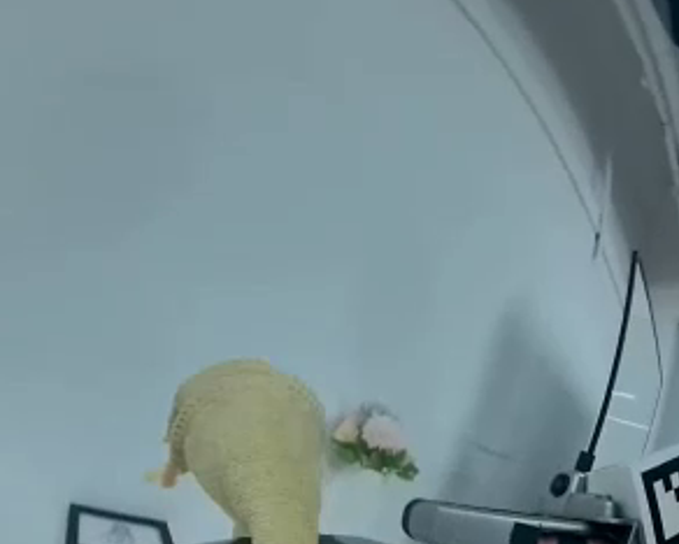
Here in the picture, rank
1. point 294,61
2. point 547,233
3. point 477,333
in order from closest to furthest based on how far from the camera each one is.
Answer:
1. point 294,61
2. point 477,333
3. point 547,233

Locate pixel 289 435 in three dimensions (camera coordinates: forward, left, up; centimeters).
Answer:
(10.3, 1.5, -5.2)

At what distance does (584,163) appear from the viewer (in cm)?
152.5

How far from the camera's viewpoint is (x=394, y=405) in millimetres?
722

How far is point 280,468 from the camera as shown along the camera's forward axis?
9.3cm

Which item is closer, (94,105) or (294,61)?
(94,105)

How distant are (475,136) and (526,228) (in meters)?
0.355

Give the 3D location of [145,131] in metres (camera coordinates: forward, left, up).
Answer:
(0.466, 0.272, 0.217)

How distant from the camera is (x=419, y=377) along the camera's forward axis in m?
0.775

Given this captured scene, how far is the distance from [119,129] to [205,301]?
0.283 metres

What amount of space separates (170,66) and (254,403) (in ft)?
1.906

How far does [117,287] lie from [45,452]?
0.849 ft

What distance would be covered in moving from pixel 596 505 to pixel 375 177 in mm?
651

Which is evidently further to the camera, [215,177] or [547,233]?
[547,233]

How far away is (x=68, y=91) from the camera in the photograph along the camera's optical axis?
1.321ft

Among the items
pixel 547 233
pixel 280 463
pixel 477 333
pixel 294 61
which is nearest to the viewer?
pixel 280 463

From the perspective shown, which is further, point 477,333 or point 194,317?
point 477,333

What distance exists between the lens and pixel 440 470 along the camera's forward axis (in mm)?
824

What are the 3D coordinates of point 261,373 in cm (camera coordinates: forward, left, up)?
(11.6, 2.7, -3.5)

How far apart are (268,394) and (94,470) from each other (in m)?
0.476

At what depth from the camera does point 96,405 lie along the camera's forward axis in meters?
0.390

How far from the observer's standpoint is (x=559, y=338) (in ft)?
4.177

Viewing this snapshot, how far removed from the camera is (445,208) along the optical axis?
850 mm
